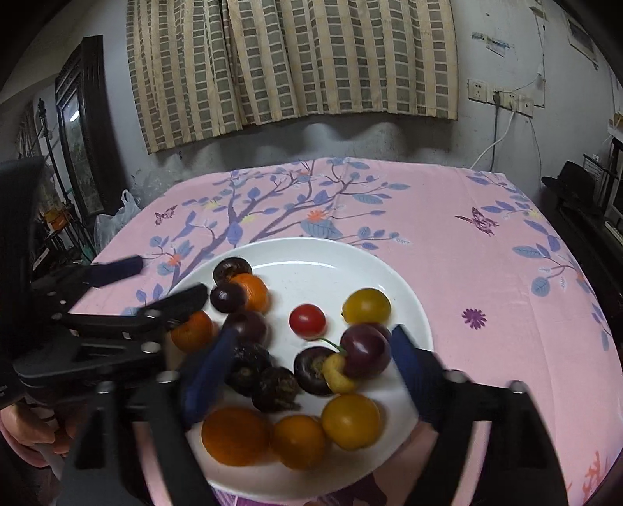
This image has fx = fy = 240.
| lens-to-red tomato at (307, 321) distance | 8 inches. |
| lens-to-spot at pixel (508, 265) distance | 9 inches. |
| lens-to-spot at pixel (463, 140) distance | 29 inches. |
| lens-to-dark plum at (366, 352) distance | 6 inches. |
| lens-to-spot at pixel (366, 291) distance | 8 inches. |
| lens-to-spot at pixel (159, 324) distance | 4 inches. |
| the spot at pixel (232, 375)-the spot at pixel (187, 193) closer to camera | The spot at pixel (232, 375). |
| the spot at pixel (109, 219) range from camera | 35 inches. |
